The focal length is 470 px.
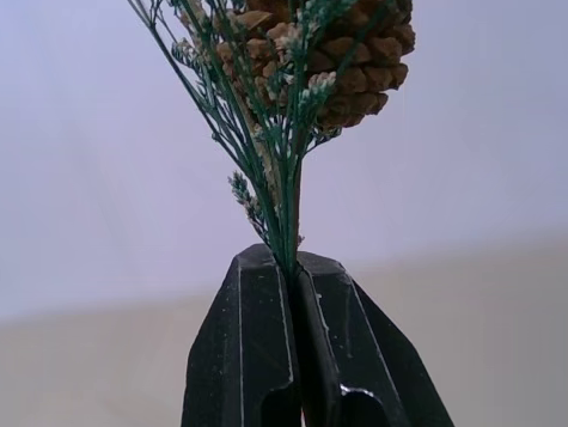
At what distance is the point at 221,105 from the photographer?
0.095m

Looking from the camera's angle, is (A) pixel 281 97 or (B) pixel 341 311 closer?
(B) pixel 341 311

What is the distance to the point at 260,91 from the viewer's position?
92 millimetres

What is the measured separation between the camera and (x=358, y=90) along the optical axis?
9.6cm

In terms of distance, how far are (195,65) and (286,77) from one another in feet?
0.068

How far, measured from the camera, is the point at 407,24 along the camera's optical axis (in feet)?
0.332

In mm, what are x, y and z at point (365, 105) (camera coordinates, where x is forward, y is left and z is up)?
(99, -17, 22)

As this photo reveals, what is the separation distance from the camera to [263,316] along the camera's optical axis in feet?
0.227

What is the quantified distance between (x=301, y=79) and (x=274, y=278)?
38 millimetres

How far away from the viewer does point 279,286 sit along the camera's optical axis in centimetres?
7.7

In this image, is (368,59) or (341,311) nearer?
(341,311)

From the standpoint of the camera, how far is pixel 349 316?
7.0 cm

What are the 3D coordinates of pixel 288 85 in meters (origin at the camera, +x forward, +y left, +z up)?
(0.090, -0.001, 0.024)

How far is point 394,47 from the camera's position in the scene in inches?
3.78

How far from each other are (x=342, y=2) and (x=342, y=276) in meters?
0.048

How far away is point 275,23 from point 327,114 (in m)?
0.020
